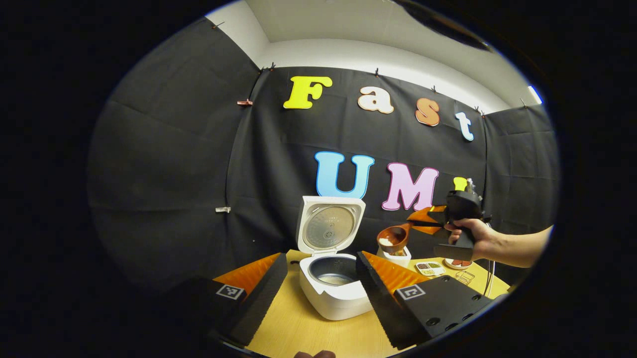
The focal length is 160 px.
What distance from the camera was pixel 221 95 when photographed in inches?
25.03

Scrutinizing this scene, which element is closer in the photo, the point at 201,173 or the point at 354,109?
the point at 201,173

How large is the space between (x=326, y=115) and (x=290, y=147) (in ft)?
1.015

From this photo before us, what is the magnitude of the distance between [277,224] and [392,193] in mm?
708

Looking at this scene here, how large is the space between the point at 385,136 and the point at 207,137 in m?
0.986

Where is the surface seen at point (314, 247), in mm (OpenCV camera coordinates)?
(-14, 276, 536)

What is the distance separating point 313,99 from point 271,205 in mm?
774

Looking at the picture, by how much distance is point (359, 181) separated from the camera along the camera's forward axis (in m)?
0.860

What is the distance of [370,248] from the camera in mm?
849

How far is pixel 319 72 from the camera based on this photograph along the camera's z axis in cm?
87.3

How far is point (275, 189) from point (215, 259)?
0.618 m

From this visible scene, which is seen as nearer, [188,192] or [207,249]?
[188,192]

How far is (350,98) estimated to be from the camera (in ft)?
2.835

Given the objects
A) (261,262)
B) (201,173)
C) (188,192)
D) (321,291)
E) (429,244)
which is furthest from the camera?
(429,244)

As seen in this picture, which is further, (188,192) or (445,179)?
(445,179)

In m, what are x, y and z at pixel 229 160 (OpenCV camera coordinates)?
(-0.525, -0.138, 0.828)

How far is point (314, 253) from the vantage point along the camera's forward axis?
21.27 inches

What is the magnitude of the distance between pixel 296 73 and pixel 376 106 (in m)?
0.618

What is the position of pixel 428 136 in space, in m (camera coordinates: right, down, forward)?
(0.729, -0.333, 0.828)

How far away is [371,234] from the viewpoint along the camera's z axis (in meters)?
0.851

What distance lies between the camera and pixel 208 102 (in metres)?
0.568

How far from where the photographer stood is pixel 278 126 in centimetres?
88.9

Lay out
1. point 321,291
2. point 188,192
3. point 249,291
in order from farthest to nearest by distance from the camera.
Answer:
1. point 188,192
2. point 321,291
3. point 249,291
